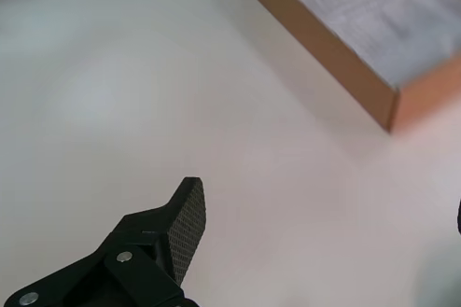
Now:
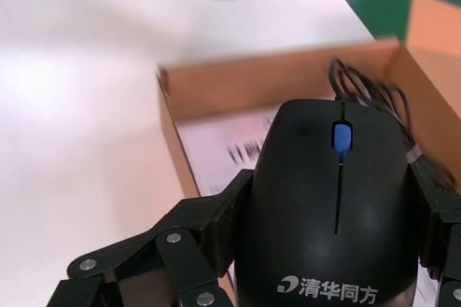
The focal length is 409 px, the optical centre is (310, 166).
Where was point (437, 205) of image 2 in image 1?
on the gripper
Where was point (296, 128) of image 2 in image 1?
out of view
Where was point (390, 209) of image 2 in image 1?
out of view
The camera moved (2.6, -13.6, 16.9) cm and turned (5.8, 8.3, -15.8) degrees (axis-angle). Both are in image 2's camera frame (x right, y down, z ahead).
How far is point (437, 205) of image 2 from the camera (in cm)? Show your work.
Match in image 1: it moves with the camera, so can't triangulate
Depth ≈ 12.9 cm
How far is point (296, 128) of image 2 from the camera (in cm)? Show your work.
Match in image 1: out of view, so can't triangulate
Depth ≈ 14.5 cm
